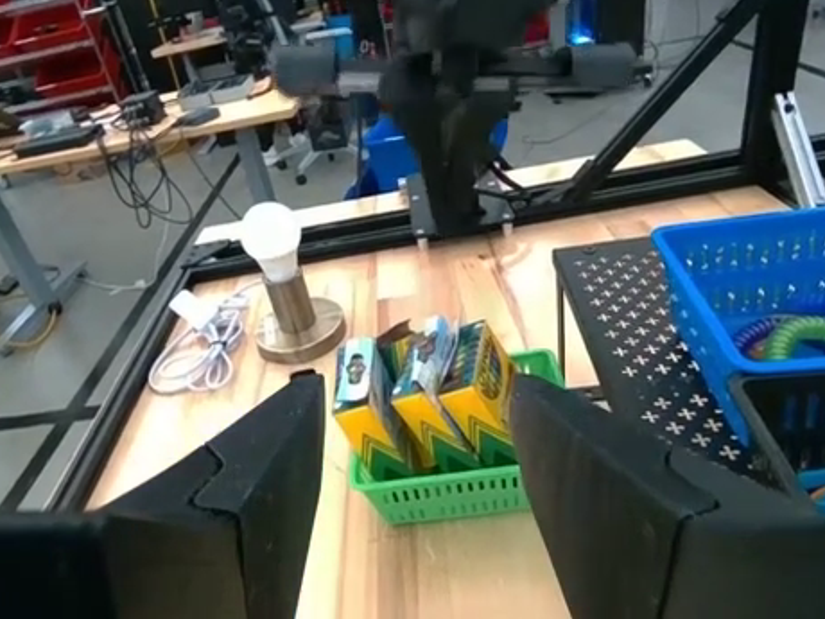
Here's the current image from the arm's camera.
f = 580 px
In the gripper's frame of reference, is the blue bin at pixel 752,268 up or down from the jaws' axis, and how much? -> It's 0.036m down.
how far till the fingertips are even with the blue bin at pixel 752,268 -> Roughly 0.215m.
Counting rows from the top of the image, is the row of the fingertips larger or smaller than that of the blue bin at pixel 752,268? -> The row number is larger for the fingertips.
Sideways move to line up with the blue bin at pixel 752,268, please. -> Close to 0.204m to the right.
